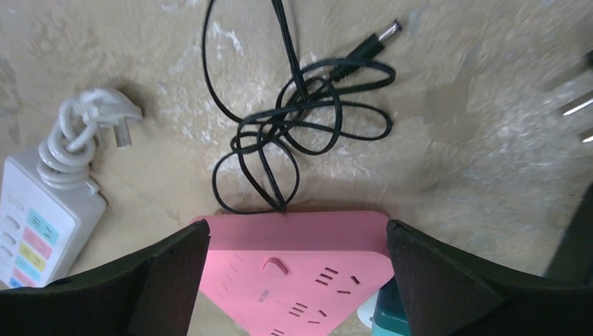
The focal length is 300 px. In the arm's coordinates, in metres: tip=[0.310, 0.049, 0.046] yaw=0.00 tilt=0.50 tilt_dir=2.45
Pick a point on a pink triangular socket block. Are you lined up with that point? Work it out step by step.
Pink triangular socket block: pixel (294, 259)
Going straight down, the gripper lands at: (324, 187)
Error right in the picture ≈ -0.003 m
Error up in the picture ≈ -0.024 m
Picture right, in the arm's axes = (cos(yaw), sin(yaw)) = (cos(0.00), sin(0.00)) = (1.000, 0.000)
Picture up, in the arm's axes = (-sin(yaw), cos(yaw)) = (0.000, 1.000)
Move = error right × picture right + error up × picture up = -0.003 × (1.000, 0.000) + (-0.024) × (0.000, 1.000) = (-0.003, -0.024) m
Target = tip + move = (0.310, 0.049) + (-0.003, -0.024) = (0.307, 0.025) m
Distance to move = √((-0.003)² + (-0.024)²) = 0.024 m
Lined up (within 0.02 m)? 0.024 ≥ 0.02, so no
